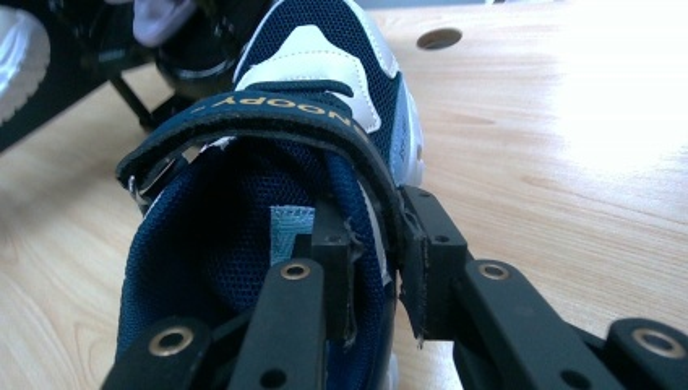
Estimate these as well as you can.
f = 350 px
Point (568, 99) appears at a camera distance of 27.2 centimeters.
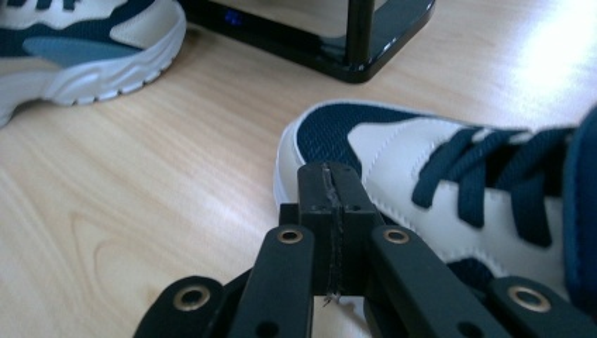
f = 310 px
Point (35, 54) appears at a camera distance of 20.1 centimeters.
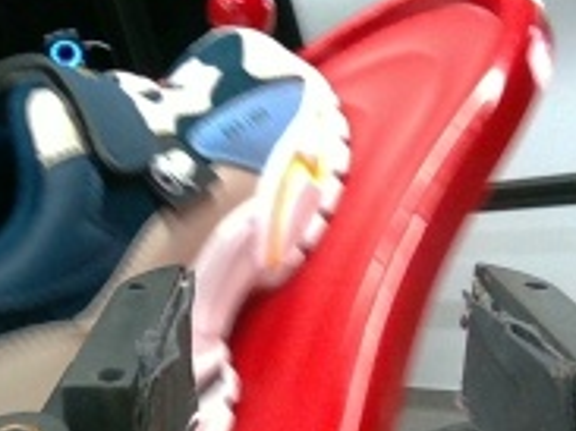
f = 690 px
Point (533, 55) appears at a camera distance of 23.2 centimeters.
